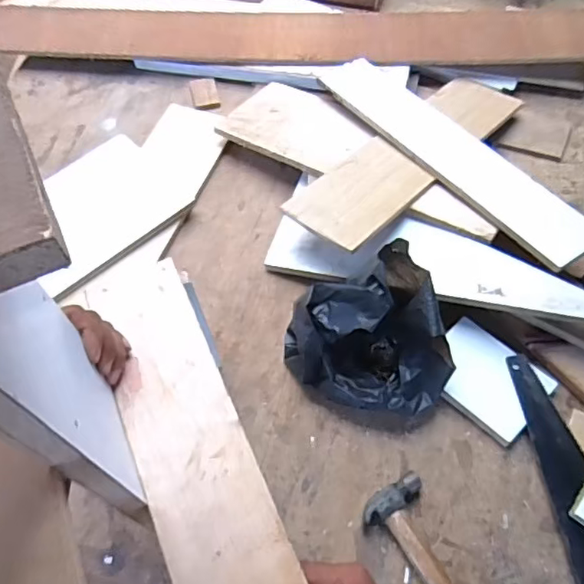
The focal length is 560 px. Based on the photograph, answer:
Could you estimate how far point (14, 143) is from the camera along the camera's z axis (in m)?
0.216

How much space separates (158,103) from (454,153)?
51.0cm

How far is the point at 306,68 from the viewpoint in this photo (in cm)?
97.4

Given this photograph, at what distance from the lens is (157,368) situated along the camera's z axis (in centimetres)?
49.3

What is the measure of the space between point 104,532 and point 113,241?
392mm

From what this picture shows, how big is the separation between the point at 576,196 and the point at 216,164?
565 millimetres

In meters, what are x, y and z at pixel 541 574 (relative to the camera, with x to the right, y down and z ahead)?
(0.271, 0.307, 0.589)

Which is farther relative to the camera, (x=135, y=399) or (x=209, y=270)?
(x=209, y=270)

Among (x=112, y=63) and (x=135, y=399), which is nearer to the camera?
(x=135, y=399)

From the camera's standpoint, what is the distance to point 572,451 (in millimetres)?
639

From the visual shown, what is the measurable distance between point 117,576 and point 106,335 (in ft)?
1.004

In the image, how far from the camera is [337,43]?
100.1 cm

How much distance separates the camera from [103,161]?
0.895 metres

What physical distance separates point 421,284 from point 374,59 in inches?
19.03

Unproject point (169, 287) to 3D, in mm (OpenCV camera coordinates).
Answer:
(-117, -4, 544)

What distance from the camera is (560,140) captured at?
0.918 m

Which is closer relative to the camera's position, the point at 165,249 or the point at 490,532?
the point at 490,532

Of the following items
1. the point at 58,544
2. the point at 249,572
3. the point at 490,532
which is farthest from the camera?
the point at 490,532

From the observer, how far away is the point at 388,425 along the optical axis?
0.683m

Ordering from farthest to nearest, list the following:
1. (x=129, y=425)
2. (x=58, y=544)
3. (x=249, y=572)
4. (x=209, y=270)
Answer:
(x=209, y=270), (x=129, y=425), (x=249, y=572), (x=58, y=544)

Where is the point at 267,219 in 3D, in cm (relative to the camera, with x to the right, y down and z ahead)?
(-3.7, -10.9, 86.1)

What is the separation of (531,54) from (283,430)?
2.428 feet

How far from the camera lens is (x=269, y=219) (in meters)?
0.861
